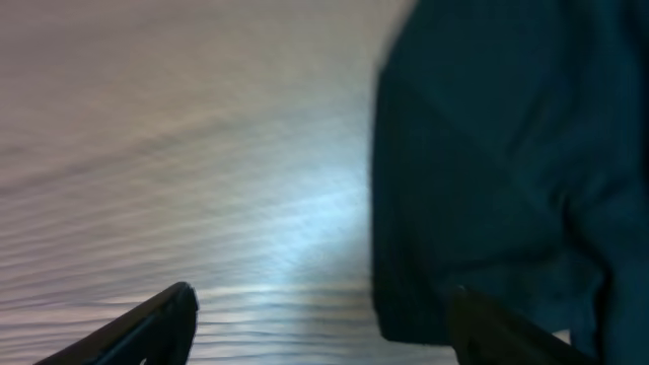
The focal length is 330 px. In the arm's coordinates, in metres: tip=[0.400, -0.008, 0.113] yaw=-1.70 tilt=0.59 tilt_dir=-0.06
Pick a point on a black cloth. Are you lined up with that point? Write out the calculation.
Black cloth: at (510, 212)
Where the gripper would land: (331, 264)
Offset right in the picture: about 0.117 m
Offset up in the picture: about 0.034 m
Picture right, in the arm's axes = (cos(yaw), sin(yaw)) = (cos(-1.70), sin(-1.70)) = (-0.129, -0.992)
Picture up, in the arm's axes = (-sin(yaw), cos(yaw)) = (0.992, -0.129)
Move = offset right * picture right + offset up * picture up = 0.117 * (-0.129, -0.992) + 0.034 * (0.992, -0.129) = (0.019, -0.120) m
Target = tip + move = (0.400, -0.008) + (0.019, -0.120) = (0.419, -0.128) m
Length of the move = sqrt(0.019^2 + (-0.120)^2) = 0.121 m
Lined up (within 0.02 m)? 0.121 >= 0.02, so no
